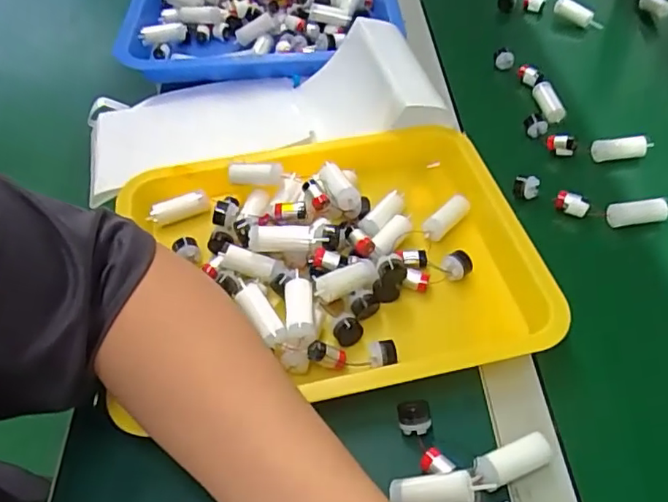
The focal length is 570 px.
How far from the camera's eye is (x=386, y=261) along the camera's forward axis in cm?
43.7

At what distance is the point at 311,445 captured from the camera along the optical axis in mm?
290

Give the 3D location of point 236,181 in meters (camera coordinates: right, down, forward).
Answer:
(-0.091, -0.065, 0.531)

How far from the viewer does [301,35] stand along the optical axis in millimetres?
721

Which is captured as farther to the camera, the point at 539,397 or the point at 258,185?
the point at 258,185

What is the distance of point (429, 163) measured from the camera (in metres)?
0.56

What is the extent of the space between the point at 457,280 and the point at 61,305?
294 millimetres

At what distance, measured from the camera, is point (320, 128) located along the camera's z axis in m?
0.66

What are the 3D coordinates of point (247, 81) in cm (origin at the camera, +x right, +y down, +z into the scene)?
(-10.2, -20.1, 67.5)

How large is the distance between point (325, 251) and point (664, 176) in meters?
0.38

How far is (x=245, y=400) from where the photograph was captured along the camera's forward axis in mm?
303

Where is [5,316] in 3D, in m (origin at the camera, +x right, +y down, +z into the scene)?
(-0.157, 0.031, 0.273)

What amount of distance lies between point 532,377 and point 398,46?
412mm

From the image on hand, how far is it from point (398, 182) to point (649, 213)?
0.757 ft

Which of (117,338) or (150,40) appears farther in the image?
(150,40)

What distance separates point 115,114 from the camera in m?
0.67

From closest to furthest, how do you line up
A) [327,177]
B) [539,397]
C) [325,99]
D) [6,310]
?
[6,310], [539,397], [327,177], [325,99]

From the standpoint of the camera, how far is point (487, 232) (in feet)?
1.58

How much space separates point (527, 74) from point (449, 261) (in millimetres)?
323

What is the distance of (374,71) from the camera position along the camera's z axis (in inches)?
23.66

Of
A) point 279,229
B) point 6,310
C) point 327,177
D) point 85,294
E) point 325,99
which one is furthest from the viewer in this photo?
point 325,99

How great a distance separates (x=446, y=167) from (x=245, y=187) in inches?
7.72

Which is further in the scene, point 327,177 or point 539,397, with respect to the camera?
point 327,177
